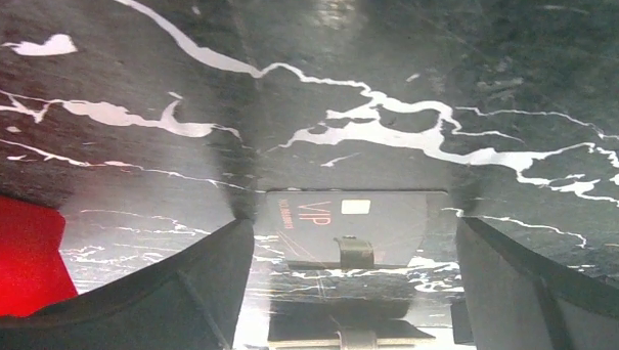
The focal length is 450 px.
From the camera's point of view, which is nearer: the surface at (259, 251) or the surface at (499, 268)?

The surface at (499, 268).

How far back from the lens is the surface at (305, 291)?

Around 25.0 cm.

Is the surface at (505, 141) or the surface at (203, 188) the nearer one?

The surface at (505, 141).

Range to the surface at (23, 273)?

Around 12.8 cm.

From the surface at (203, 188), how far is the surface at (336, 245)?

Around 6.3 cm.

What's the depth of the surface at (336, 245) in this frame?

Around 17.2 cm.

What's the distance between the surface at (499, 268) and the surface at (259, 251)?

Around 10.5 cm.

